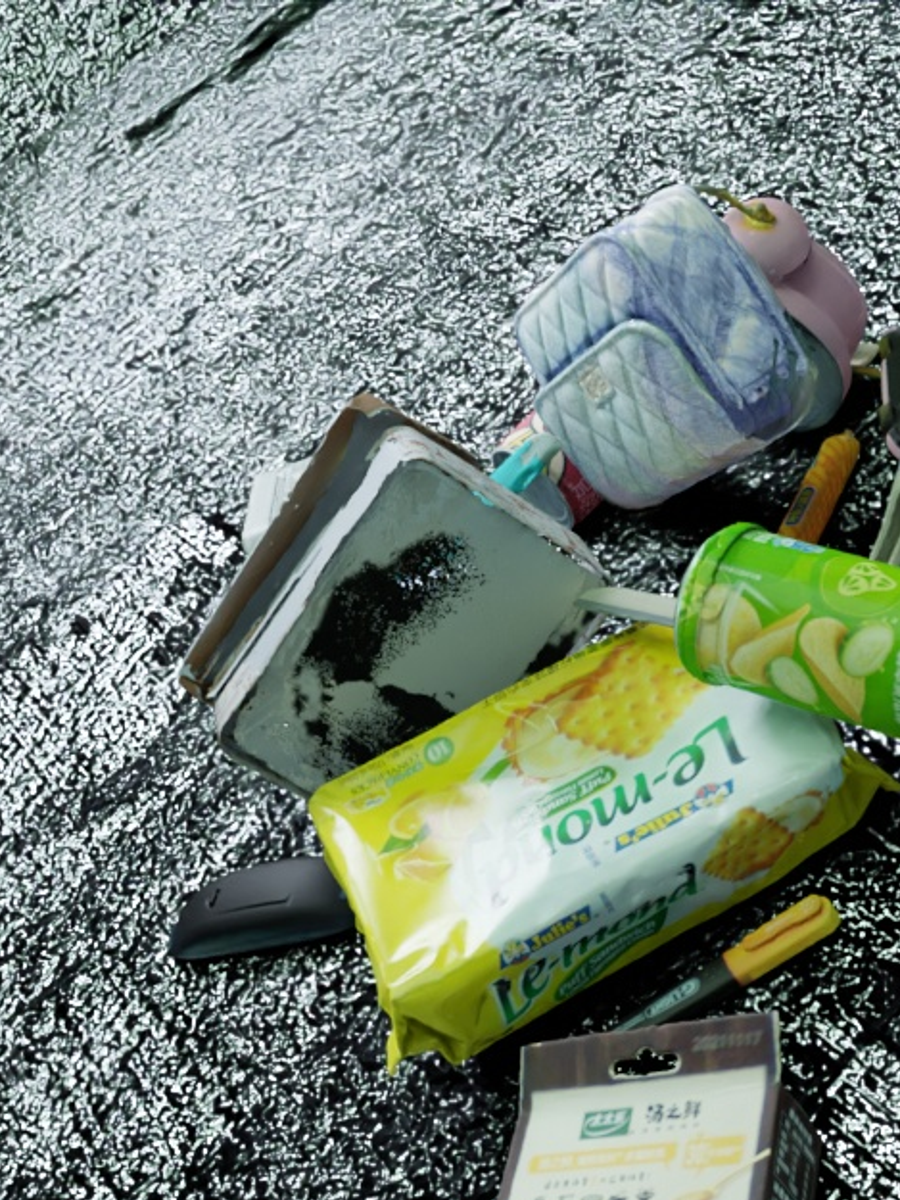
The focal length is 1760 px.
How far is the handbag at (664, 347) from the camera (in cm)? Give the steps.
Edges: (587, 238), (736, 463)
True size parallel to the image plane ≈ 14.1 cm
Size in the image = √((736 - 587)² + (463 - 238)²) = 270 px
Distance from the camera = focal length × true size / size in the image = 1760 × 14.1 / 270 = 91.9 cm
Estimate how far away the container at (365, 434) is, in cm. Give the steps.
Edges: (391, 407), (246, 557)
True size parallel to the image plane ≈ 12.9 cm
Size in the image = √((391 - 246)² + (557 - 407)²) = 209 px
Distance from the camera = focal length × true size / size in the image = 1760 × 12.9 / 209 = 108.6 cm
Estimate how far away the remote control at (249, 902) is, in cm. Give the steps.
Edges: (170, 935), (350, 904)
True size parallel to the image plane ≈ 9.4 cm
Size in the image = √((350 - 170)² + (935 - 904)²) = 183 px
Distance from the camera = focal length × true size / size in the image = 1760 × 9.4 / 183 = 90.4 cm
